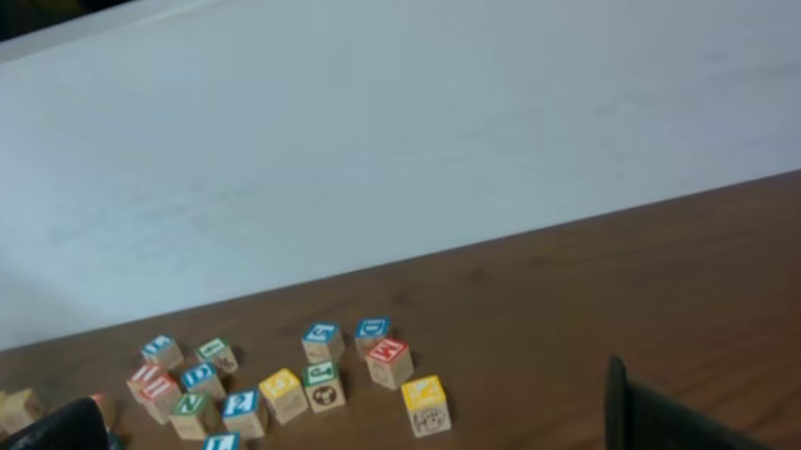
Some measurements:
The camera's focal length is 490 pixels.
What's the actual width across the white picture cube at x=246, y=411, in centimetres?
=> 3.8 cm, roughly.
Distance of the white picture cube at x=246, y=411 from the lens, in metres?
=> Estimated at 0.421 m.
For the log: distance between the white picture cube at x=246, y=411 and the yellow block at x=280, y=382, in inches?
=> It comes to 1.6 in.
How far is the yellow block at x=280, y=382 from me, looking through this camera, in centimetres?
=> It's 44.5 cm away.
